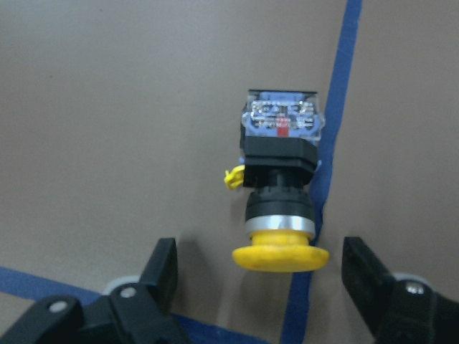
[request] How far away from the viewer does the yellow cap at x=277, y=250 sit?
[reply] 5.0 inches.
[request] Determine the length of the yellow cap at x=277, y=250.
[reply] 1.4 inches.
